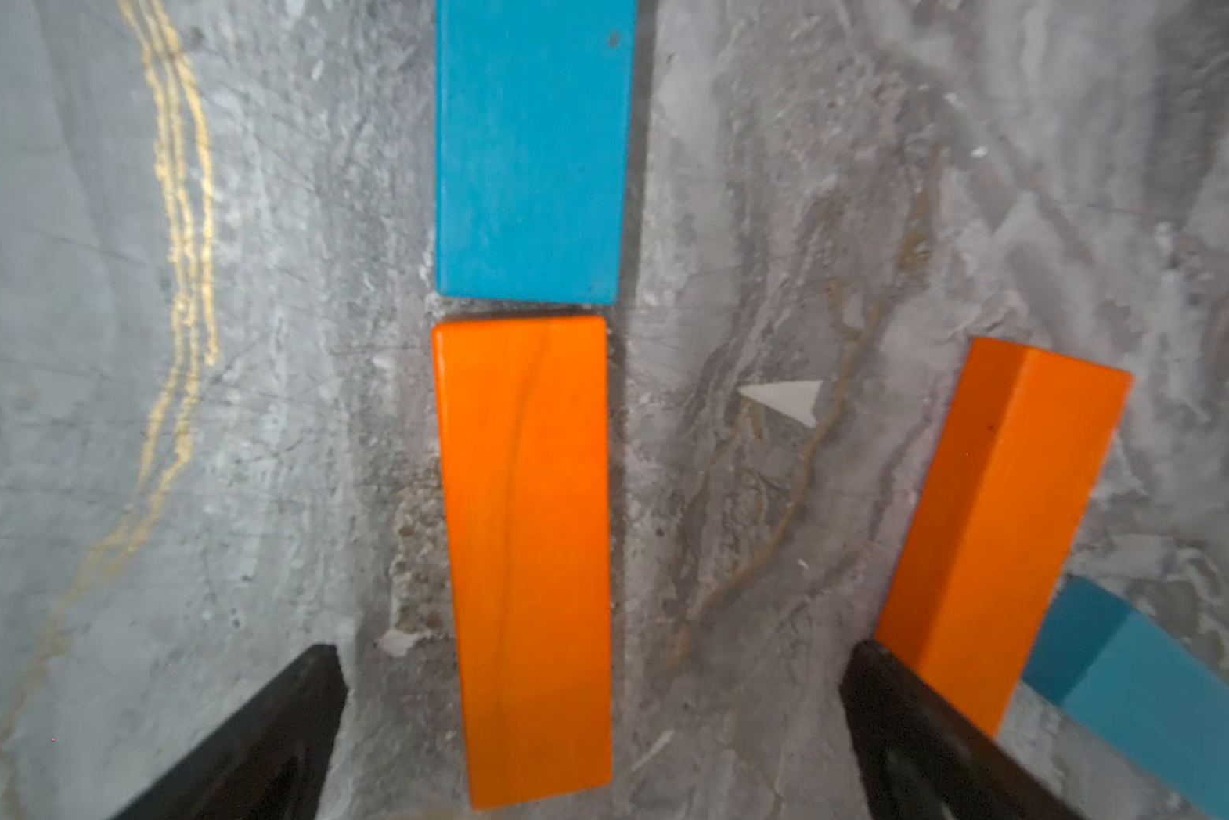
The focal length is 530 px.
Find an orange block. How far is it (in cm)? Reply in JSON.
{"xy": [521, 373], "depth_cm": 8.8}
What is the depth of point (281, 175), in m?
0.087
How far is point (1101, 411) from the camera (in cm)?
11.2
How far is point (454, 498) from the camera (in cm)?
9.0
